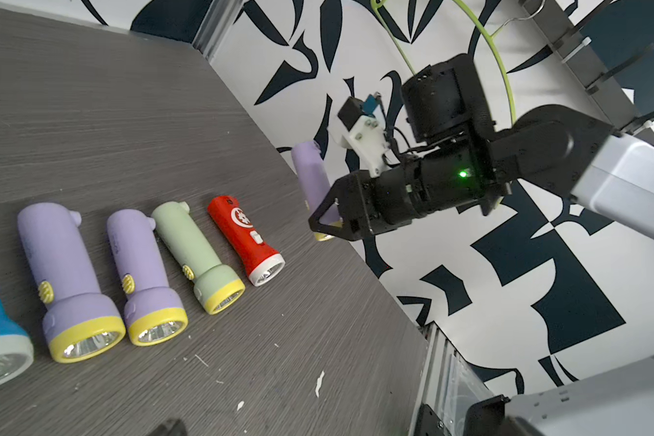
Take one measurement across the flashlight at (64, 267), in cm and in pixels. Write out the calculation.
True size ≈ 12.2 cm
Opposite edges: (45, 202), (92, 356)
Size in the image = √((92 - 45)² + (356 - 202)²) = 161 px
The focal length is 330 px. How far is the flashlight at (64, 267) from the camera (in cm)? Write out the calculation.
Depth = focal length × true size / size in the image = 330 × 12.2 / 161 = 25.0 cm
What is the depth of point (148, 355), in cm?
29.2
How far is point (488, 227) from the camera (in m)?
0.61
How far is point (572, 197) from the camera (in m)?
0.26
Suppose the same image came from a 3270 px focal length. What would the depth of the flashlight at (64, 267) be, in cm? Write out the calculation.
Depth = focal length × true size / size in the image = 3270 × 12.2 / 161 = 247.8 cm
